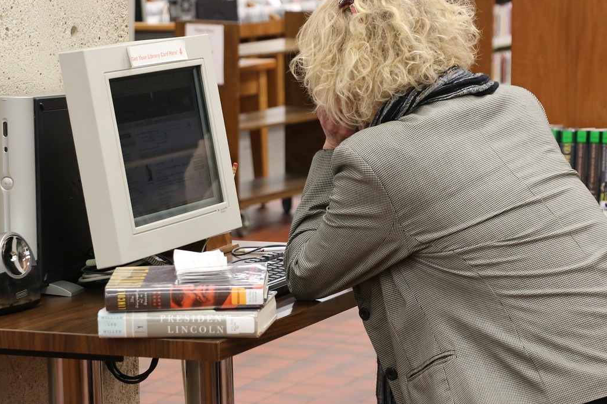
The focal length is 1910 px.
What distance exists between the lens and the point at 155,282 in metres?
3.03

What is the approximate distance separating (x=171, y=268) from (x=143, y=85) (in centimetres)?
50

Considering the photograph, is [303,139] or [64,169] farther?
[303,139]

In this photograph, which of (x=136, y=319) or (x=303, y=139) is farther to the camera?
(x=303, y=139)

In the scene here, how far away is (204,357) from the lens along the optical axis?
292 cm

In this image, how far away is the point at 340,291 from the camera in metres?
3.46

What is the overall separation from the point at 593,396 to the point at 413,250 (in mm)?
395

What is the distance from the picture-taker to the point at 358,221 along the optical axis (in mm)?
3196

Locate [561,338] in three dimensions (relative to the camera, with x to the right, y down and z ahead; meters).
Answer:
(0.42, 0.22, 3.07)

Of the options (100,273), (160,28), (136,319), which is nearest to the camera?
(136,319)

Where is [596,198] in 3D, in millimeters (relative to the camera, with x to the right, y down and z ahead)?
(890, -10, 5804)

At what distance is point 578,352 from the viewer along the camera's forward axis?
10.0 ft

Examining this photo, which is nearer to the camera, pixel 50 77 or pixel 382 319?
pixel 382 319

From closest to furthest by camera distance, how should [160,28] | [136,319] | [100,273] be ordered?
1. [136,319]
2. [100,273]
3. [160,28]

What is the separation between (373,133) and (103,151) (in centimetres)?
48

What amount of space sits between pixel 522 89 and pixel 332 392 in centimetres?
369

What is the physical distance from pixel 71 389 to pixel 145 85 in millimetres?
595

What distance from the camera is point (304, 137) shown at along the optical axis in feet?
44.6

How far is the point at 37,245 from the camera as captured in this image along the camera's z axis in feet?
11.6

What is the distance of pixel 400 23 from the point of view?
3375 millimetres

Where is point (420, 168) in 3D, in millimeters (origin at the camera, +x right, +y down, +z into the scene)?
(193, -54, 3138)

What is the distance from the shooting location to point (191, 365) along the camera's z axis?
3580 millimetres

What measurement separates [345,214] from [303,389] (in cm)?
414
